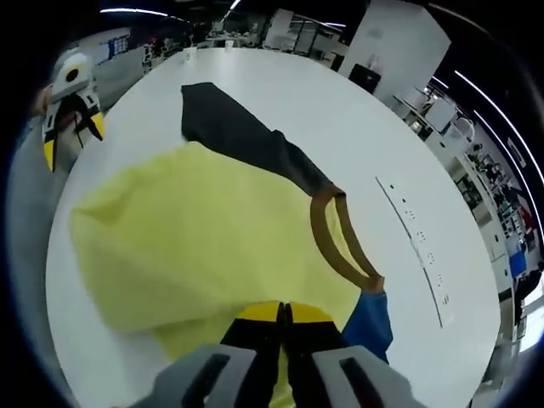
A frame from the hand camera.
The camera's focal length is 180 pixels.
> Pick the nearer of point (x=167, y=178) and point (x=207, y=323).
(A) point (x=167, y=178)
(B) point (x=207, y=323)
(B)
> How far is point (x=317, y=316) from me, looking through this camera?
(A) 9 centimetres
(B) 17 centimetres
(A)
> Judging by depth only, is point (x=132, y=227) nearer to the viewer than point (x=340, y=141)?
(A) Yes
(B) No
(A)
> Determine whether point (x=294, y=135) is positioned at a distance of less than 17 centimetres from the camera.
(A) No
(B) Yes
(A)
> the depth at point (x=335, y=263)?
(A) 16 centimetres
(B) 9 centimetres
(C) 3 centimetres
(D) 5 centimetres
(A)
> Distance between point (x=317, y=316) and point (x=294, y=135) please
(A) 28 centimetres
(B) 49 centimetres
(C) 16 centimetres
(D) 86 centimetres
(A)
